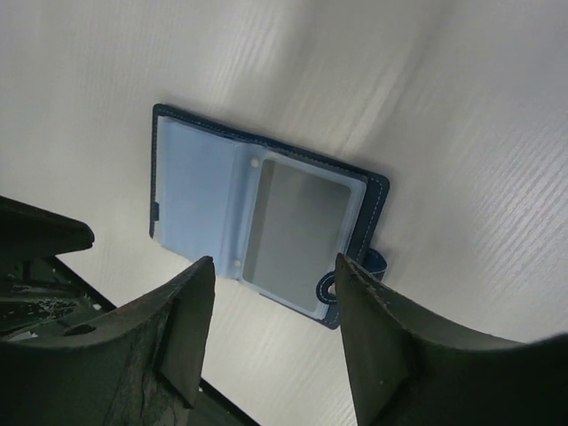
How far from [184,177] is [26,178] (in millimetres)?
203

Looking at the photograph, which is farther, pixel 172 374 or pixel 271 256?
pixel 271 256

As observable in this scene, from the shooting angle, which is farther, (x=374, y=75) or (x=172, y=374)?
(x=374, y=75)

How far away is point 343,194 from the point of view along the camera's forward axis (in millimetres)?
187

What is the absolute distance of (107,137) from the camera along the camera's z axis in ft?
0.853

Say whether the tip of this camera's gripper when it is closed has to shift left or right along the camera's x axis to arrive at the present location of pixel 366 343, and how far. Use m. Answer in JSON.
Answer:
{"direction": "right", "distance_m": 0.027}

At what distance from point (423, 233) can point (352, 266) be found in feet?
0.239

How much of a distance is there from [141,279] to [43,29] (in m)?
0.205

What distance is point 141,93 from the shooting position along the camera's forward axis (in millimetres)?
233

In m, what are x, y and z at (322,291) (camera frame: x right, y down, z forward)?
(0.020, 0.039, 0.180)

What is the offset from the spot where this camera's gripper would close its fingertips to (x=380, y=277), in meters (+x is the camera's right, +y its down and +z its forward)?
(0.057, 0.014, 0.044)

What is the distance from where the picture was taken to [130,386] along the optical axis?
0.208 ft

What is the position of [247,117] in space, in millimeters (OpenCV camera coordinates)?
(-22, -58, 205)

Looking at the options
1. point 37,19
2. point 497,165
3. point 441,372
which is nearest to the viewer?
point 441,372

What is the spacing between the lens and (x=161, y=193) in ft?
0.802

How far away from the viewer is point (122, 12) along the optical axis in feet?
0.722

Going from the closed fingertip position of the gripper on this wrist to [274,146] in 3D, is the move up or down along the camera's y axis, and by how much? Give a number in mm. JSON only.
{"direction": "up", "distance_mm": 60}

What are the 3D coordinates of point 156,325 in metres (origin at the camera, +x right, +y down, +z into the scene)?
(-0.029, 0.025, 0.078)

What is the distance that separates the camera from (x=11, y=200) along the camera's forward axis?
0.469 ft

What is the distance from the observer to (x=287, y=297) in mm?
224

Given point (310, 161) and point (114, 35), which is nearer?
point (310, 161)

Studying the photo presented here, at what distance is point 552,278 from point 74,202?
13.60 inches

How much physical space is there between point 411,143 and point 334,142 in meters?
0.040

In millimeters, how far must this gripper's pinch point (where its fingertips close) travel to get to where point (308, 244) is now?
59

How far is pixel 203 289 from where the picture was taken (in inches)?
4.82

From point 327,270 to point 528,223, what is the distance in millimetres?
103

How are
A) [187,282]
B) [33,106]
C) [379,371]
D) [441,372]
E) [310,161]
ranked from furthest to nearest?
[33,106] → [310,161] → [187,282] → [379,371] → [441,372]
